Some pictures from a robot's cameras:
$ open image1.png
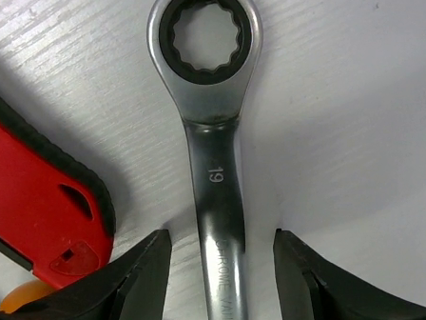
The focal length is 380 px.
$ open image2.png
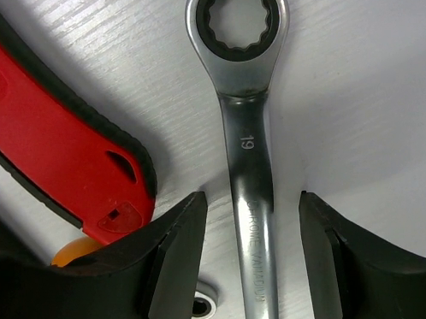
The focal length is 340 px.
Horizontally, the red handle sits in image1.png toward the left.
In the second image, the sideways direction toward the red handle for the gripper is left.
